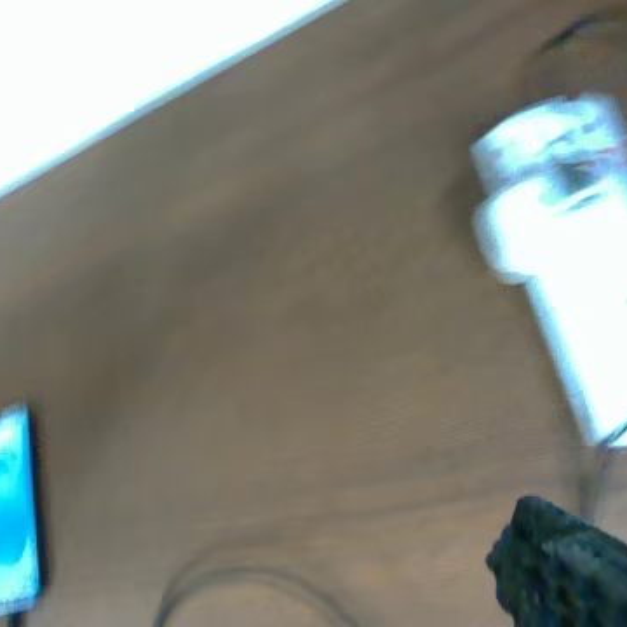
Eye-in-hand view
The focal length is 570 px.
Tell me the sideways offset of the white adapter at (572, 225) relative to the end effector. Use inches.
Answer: Lining my fingers up with the white adapter at (572, 225) takes a sideways move of 7.0in right.
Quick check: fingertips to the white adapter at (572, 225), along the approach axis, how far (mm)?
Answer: Measured along the approach axis, the fingertips are short of the white adapter at (572, 225) by 226mm.
